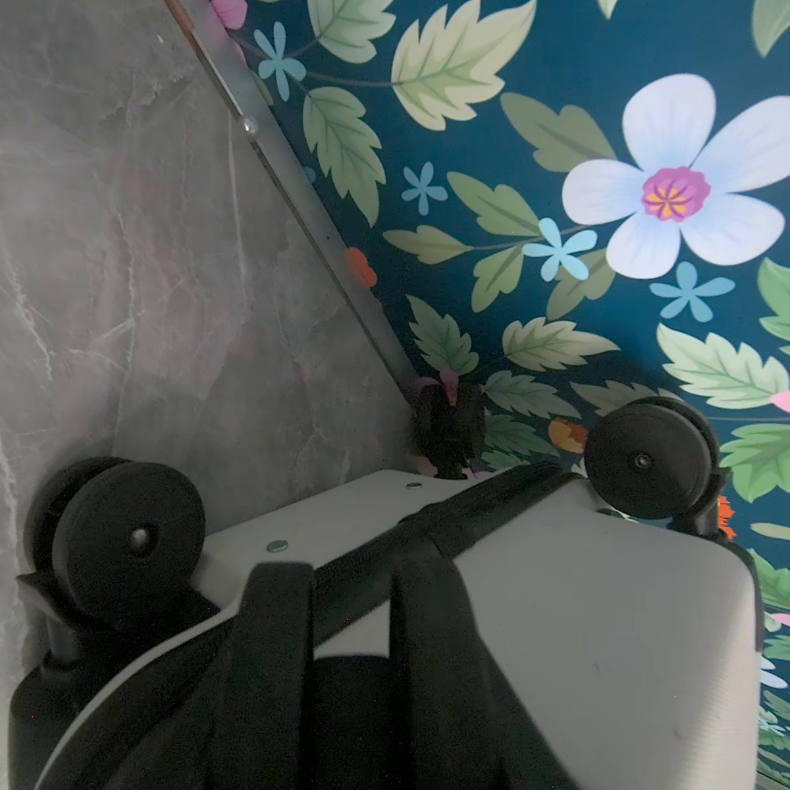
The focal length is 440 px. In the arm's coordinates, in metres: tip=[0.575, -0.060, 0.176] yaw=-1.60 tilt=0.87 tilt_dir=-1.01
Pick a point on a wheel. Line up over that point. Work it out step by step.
Wheel: at (130, 537)
Going straight down, the gripper lands at: (139, 526)
Gap right in the picture: about -0.004 m
Gap up in the picture: about -0.004 m
Picture right, in the arm's axes = (cos(yaw), sin(yaw)) = (cos(-1.60), sin(-1.60)) = (-0.029, -1.000)
Picture up, in the arm's axes = (-sin(yaw), cos(yaw)) = (1.000, -0.029)
Move = gap right * picture right + gap up * picture up = -0.004 * (-0.029, -1.000) + (-0.004) * (1.000, -0.029) = (-0.004, 0.004) m
Goal = tip + move = (0.575, -0.060) + (-0.004, 0.004) = (0.571, -0.056) m
Length of the move = sqrt((-0.004)^2 + 0.004^2) = 0.006 m
Lined up before moving (within 0.02 m)? 0.006 < 0.02, so yes
